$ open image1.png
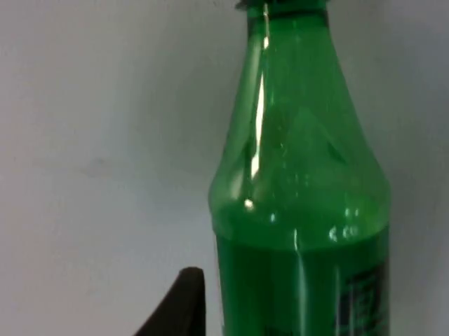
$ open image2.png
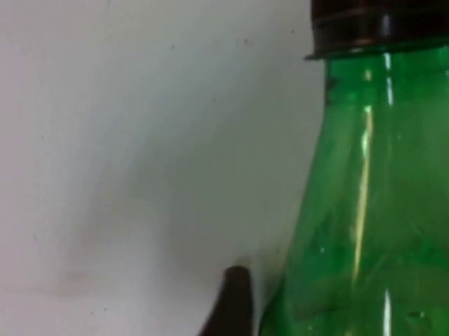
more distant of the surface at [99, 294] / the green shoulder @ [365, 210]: The surface at [99, 294].
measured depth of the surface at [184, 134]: 0.111 meters.
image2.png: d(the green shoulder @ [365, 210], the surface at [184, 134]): 0.049 meters.
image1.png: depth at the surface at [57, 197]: 0.174 meters.
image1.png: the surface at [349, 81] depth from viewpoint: 0.164 meters.
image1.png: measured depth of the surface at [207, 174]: 0.172 meters.
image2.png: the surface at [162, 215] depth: 0.116 meters.
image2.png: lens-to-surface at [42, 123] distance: 0.109 meters.
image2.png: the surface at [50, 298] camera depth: 0.121 meters.
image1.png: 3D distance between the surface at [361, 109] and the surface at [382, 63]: 0.018 meters.
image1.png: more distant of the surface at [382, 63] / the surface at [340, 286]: The surface at [382, 63].
